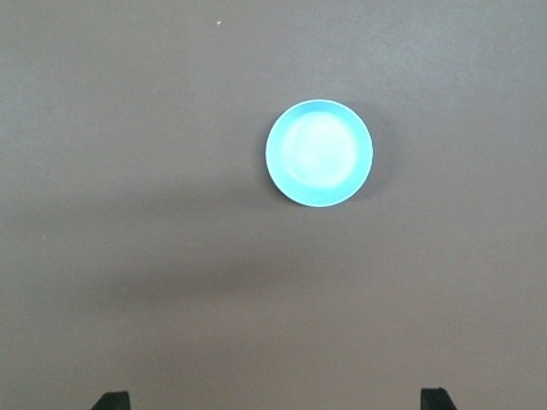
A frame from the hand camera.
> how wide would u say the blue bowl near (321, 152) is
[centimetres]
Around 12.4 cm across.
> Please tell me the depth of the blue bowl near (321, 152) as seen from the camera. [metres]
Somewhere near 0.588 m.
